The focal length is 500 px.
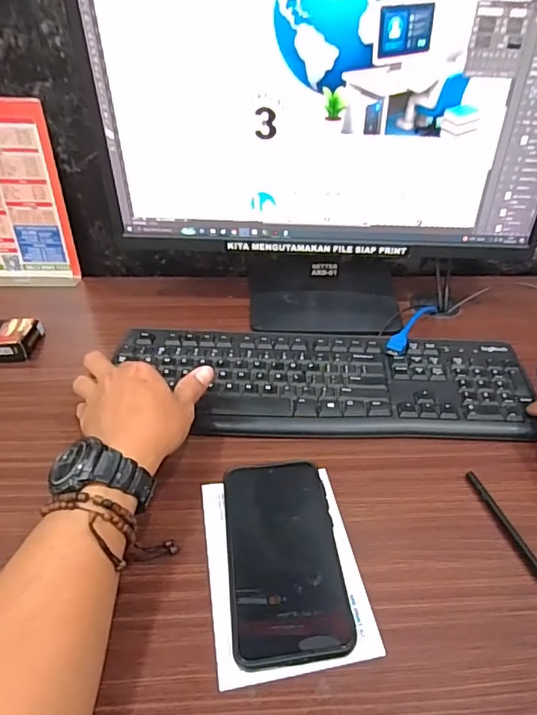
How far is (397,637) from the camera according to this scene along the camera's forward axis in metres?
0.306

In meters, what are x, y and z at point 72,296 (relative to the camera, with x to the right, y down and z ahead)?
(-0.258, -0.076, 0.693)

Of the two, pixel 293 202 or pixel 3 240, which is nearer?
pixel 293 202

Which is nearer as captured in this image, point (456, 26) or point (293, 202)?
point (456, 26)

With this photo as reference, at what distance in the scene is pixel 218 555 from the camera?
35.7cm

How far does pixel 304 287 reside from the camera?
26.26 inches

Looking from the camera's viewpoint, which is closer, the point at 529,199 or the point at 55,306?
the point at 529,199

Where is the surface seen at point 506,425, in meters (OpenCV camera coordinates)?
(0.225, 0.065, 0.447)

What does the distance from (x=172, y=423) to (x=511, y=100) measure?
1.533 feet

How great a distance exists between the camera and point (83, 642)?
267mm

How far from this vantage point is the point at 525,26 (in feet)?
1.599

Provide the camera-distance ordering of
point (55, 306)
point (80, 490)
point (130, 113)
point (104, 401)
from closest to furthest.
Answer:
1. point (80, 490)
2. point (104, 401)
3. point (130, 113)
4. point (55, 306)

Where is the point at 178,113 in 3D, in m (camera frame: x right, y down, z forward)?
(-0.090, -0.247, 0.550)

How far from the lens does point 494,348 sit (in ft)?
1.792

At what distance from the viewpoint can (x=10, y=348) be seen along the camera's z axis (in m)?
0.561

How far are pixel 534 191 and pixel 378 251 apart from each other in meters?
0.183

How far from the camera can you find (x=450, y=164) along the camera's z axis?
55.7 centimetres

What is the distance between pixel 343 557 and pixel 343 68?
45.8cm

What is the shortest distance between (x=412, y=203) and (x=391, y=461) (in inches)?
12.28

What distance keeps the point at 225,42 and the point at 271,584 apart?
0.492 m

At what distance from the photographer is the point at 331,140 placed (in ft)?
1.805

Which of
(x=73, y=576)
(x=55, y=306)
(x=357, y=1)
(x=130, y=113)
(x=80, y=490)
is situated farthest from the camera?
(x=55, y=306)

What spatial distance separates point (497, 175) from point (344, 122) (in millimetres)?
180
